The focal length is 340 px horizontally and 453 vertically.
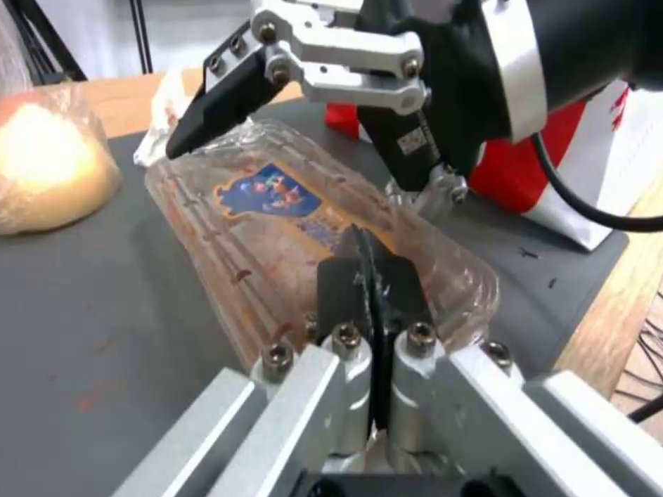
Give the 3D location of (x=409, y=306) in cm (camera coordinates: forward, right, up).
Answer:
(10.5, 2.4, -1.3)

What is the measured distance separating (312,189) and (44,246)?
0.584ft

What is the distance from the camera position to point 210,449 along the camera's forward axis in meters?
0.066

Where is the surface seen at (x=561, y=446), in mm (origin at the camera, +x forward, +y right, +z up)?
(61, 41, -27)

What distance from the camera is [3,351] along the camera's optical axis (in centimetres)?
15.9

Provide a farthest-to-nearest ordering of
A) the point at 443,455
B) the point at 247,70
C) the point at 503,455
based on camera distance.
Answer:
the point at 247,70 > the point at 443,455 > the point at 503,455

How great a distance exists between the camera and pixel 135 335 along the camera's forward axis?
0.170 meters

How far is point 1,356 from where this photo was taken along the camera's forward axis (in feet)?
0.516

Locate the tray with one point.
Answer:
(330, 221)

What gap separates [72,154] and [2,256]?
0.206ft

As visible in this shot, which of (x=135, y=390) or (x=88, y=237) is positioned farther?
(x=88, y=237)

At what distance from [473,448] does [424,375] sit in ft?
0.055

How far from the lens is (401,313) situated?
4.04 inches

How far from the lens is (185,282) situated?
20.0 centimetres

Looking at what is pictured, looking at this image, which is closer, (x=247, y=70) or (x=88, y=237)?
(x=247, y=70)

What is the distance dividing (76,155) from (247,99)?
0.551ft

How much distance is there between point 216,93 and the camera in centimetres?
14.1

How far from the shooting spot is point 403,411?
0.092 meters
